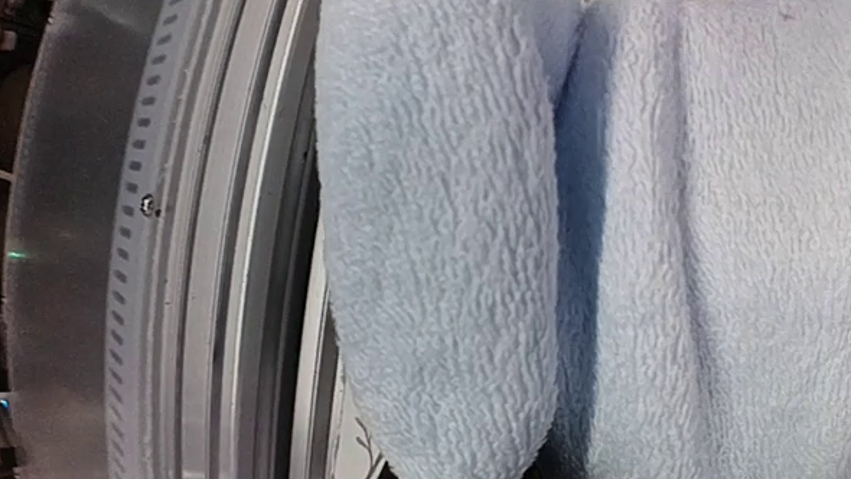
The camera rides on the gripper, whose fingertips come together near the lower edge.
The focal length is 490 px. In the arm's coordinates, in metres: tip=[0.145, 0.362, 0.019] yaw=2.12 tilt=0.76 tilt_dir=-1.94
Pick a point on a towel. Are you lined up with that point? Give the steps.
Towel: at (618, 217)
Where the gripper would land, going straight down: (461, 462)
Offset right in the image ≈ 0.035 m
Offset up in the image ≈ 0.047 m
Image right, in the arm's axes = (cos(yaw), sin(yaw)) = (cos(2.12), sin(2.12)) = (-0.522, 0.853)
Image up, in the arm's axes = (-sin(yaw), cos(yaw)) = (-0.853, -0.522)
Move = offset right * image right + offset up * image up = 0.035 * (-0.522, 0.853) + 0.047 * (-0.853, -0.522) = (-0.058, 0.005) m
Target = tip + move = (0.145, 0.362) + (-0.058, 0.005) = (0.087, 0.367) m
Distance to move = sqrt((-0.058)^2 + 0.005^2) = 0.058 m
Lined up (within 0.02 m)? 0.058 >= 0.02, so no
